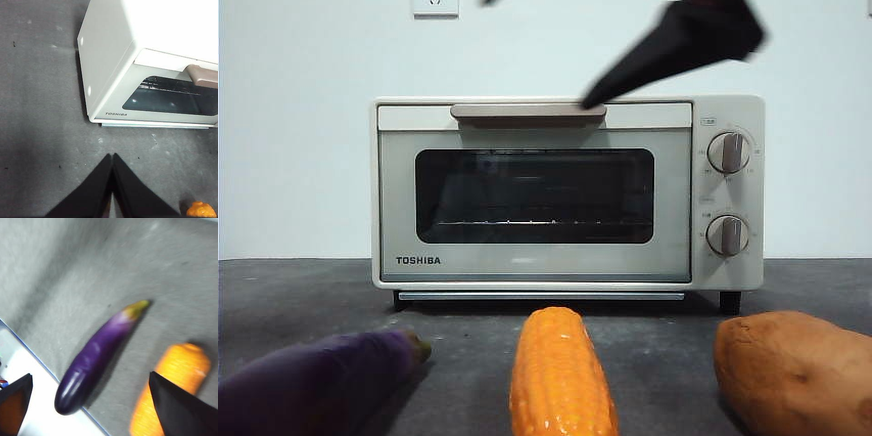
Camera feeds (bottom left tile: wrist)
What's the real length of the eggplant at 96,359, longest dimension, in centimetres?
18.1
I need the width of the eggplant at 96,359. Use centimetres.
4.1
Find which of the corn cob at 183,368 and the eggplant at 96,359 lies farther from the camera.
eggplant
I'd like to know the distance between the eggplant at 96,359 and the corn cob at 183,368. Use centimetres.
11.0
